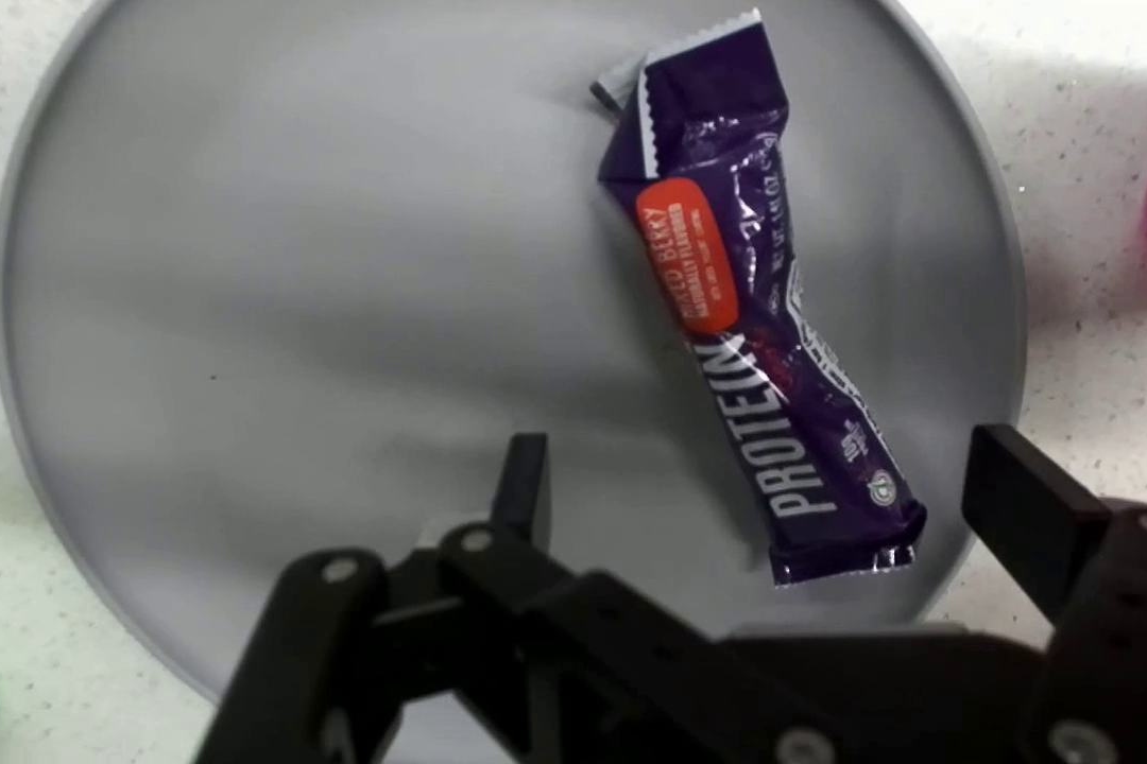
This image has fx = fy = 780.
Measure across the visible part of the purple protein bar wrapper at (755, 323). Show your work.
Real size: about 14.3 cm
Edges: (663, 48), (839, 573)
Size in the image = sqrt((839 - 663)^2 + (573 - 48)^2) = 554 px
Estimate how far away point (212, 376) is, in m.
0.214
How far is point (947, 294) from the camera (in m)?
0.201
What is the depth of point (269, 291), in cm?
20.7
